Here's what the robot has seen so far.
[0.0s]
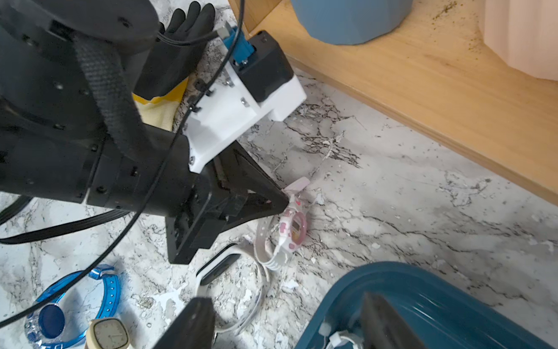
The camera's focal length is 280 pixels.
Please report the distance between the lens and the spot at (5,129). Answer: about 4.6 inches
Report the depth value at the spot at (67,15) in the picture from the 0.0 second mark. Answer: about 3.6 inches
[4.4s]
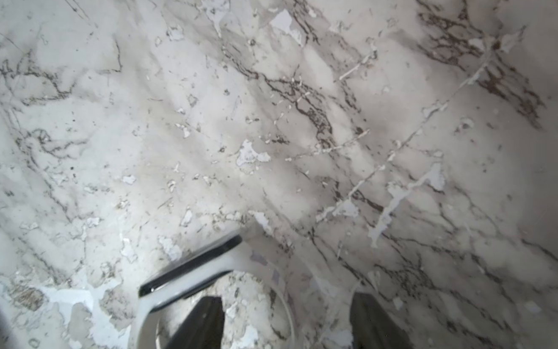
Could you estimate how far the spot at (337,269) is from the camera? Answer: about 5.0 inches
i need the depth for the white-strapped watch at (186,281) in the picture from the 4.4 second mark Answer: about 4.8 inches
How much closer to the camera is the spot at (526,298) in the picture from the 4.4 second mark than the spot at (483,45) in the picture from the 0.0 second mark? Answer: 3.6 inches
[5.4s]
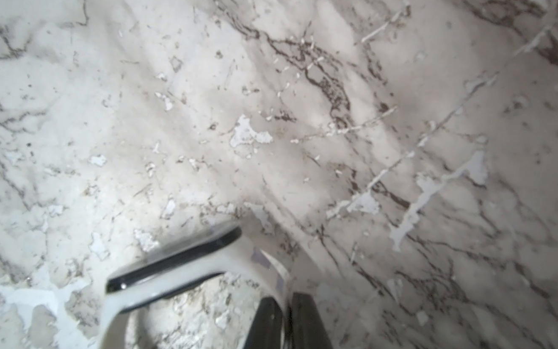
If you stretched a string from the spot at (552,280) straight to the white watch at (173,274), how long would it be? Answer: about 5.2 inches
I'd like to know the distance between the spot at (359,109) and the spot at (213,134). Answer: about 2.1 inches
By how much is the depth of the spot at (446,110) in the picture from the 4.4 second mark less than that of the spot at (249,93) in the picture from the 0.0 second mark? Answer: 1.5 inches
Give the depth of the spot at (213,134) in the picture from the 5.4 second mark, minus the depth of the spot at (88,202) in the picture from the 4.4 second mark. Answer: -1.1 inches
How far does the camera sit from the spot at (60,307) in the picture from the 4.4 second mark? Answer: about 5.3 inches
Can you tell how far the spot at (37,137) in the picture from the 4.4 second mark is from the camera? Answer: about 5.3 inches
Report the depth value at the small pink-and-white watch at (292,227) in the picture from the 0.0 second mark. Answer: about 9.8 inches
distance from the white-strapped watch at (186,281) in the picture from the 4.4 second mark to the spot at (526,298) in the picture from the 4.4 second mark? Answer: about 5.6 inches
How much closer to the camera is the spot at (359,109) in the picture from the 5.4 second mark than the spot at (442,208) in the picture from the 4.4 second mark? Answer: 0.9 inches
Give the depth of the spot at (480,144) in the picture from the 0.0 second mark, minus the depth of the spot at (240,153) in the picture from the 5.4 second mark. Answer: 3.2 inches
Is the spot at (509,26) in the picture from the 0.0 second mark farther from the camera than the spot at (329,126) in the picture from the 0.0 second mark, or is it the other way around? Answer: the spot at (329,126) in the picture from the 0.0 second mark
